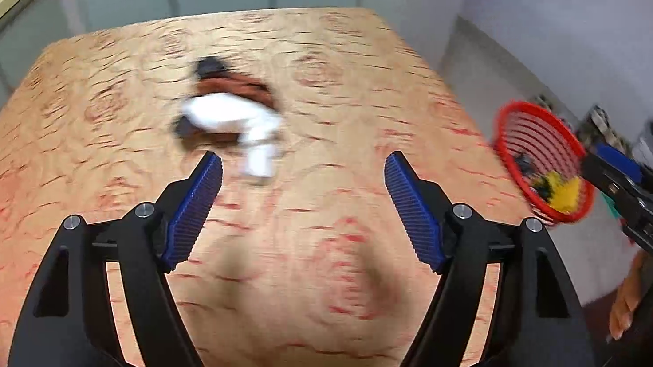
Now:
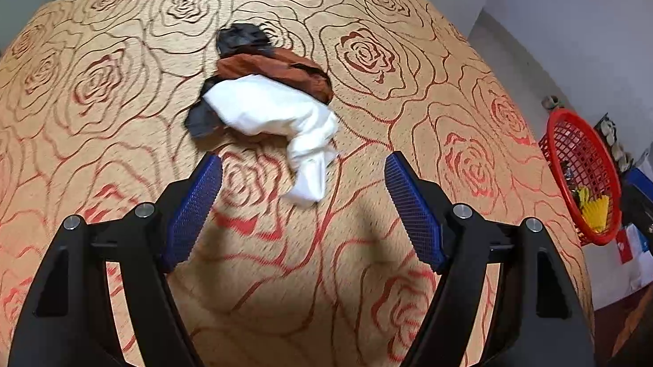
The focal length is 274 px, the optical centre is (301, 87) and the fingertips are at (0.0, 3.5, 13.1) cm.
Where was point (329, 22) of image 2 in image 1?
[288, 49]
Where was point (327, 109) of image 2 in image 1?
[276, 114]
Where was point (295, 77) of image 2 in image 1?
[249, 92]
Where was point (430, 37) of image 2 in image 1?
[378, 53]
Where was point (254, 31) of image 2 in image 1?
[218, 61]
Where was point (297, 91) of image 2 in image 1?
[251, 101]
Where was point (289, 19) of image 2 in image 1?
[255, 49]
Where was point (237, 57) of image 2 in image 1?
[208, 81]
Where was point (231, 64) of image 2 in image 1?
[204, 86]
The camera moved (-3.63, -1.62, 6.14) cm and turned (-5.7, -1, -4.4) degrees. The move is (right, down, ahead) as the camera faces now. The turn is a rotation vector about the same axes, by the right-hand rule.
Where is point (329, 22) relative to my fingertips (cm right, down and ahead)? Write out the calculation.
In image 1: (288, 49)
Lens distortion: small
Without the rotation = (288, 49) rotated by (5.7, 1, 4.4) degrees = (297, 20)
Shift in x = 297 - 329 = -32 px
Pixels from centre = 297 - 301 = -4 px
Depth = (focal length * move right - pixels from centre * move ahead) / shift = (274 * (-3.63) - (-4) * 6.14) / (-32) = (-994.62 - (-24.56)) / (-32) = -970.06 / (-32) = 30.3 cm
Right of the camera ≈ 3.3 cm
Down from the camera ≈ -7.3 cm
Offset = (right, down, depth) - fingertips = (3.3, -7.3, 30.3) - (0.0, 3.5, 13.1) = (3.3, -10.8, 17.2) cm
If I closed now, would that point be between the fingertips? no
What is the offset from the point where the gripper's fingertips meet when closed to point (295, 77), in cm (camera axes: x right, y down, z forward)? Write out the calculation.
In image 1: (249, 92)
Lens distortion: small
Without the rotation = (249, 92) rotated by (5.7, 1, 4.4) degrees = (255, 61)
Shift in x = 255 - 295 = -40 px
Pixels from centre = 255 - 301 = -46 px
Depth = (focal length * move right - pixels from centre * move ahead) / shift = (274 * (-3.63) - (-46) * 6.14) / (-40) = (-994.62 - (-282.44)) / (-40) = -712.18 / (-40) = 17.8 cm
Right of the camera = (x - centre x) * depth / focal length = (295 - 301) * 17.8 / 274 = -0.4 cm
Down from the camera = (y - centre y) * depth / focal length = (77 - 87) * 17.8 / 274 = -0.6 cm
Offset = (right, down, depth) - fingertips = (-0.4, -0.6, 17.8) - (0.0, 3.5, 13.1) = (-0.4, -4.1, 4.7) cm
If I closed now, would that point be between the fingertips? no
